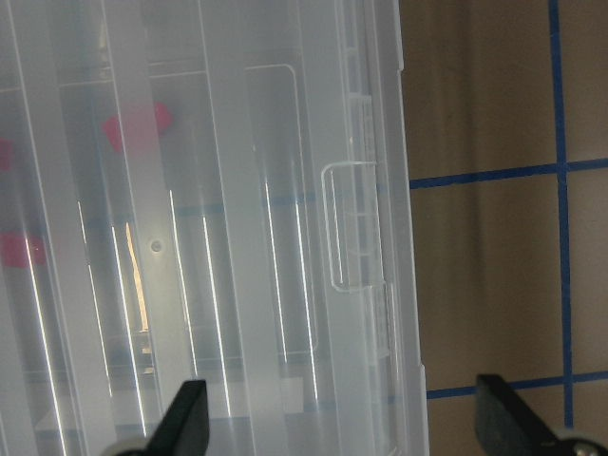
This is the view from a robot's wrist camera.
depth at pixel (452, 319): 48.9 centimetres
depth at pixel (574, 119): 45.9 centimetres
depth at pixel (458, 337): 49.2 centimetres
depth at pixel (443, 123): 46.0 centimetres
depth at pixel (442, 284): 48.4 centimetres
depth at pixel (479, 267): 48.1 centimetres
